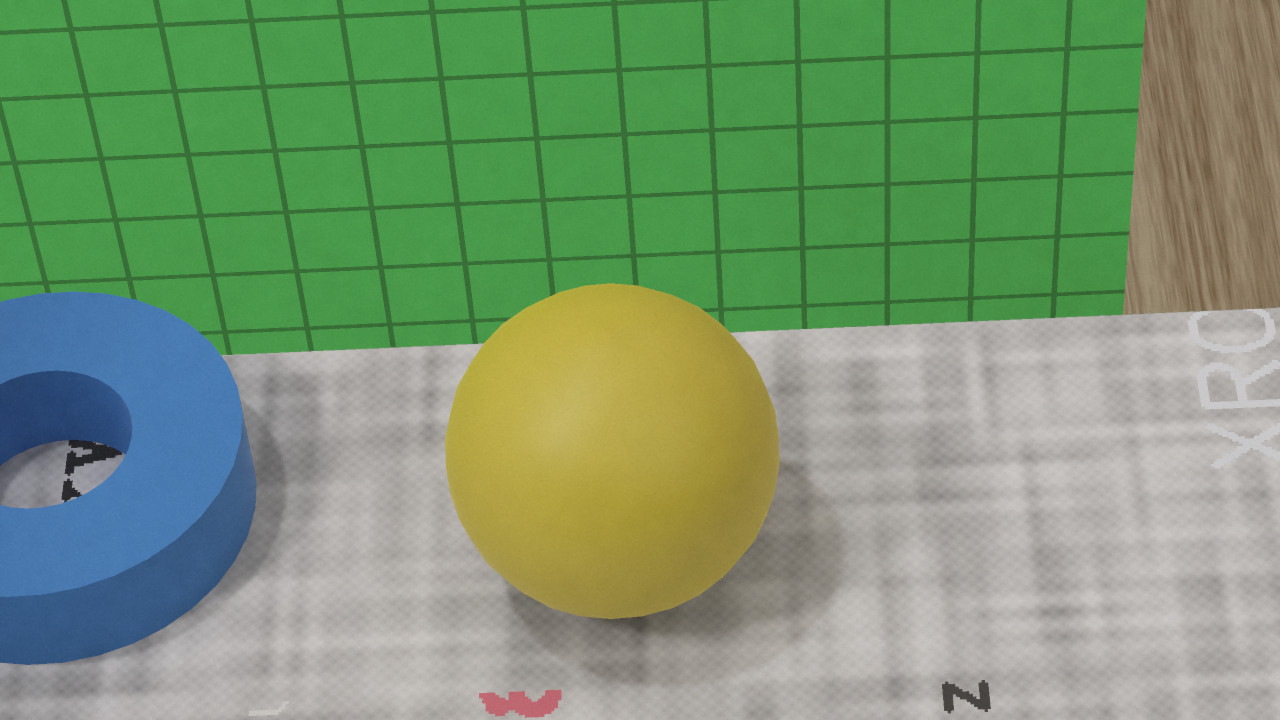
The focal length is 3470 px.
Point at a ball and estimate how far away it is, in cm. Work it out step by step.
Position in the image: (612, 451)
Endpoints: (540, 301), (683, 601)
Span in the image = √((683 - 540)² + (601 - 301)²) = 332 px
Real span ≈ 5.6 cm
Distance = focal length × real span / span in the image = 3470 × 5.6 / 332 = 58.5 cm
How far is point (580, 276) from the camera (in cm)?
114.1
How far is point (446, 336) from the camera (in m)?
1.161
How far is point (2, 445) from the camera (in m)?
0.629
